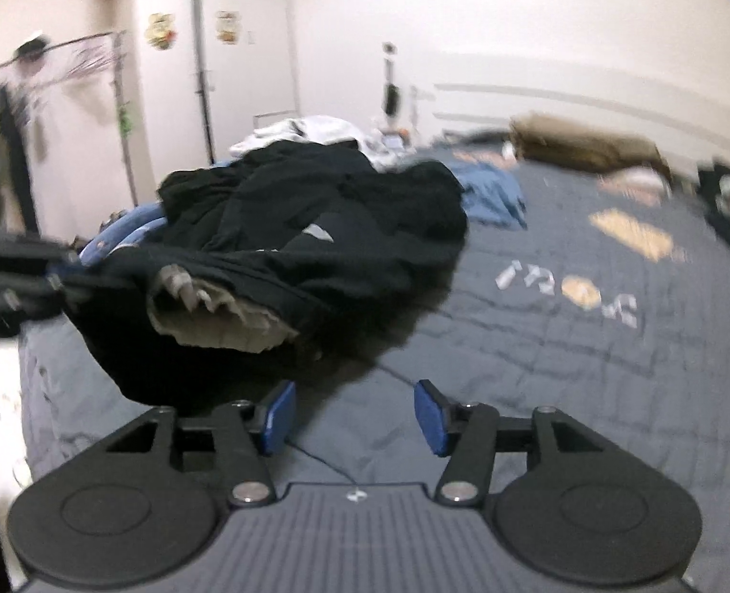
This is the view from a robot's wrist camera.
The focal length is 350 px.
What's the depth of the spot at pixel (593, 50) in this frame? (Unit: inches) About 41.5 inches.
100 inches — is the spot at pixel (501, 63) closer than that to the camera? Yes.
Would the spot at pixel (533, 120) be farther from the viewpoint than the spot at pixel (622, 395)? Yes.
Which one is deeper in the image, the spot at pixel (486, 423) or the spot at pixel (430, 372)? The spot at pixel (430, 372).
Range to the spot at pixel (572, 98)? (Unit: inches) About 47.9 inches.
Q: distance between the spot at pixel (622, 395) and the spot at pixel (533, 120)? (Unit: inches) About 50.5 inches.
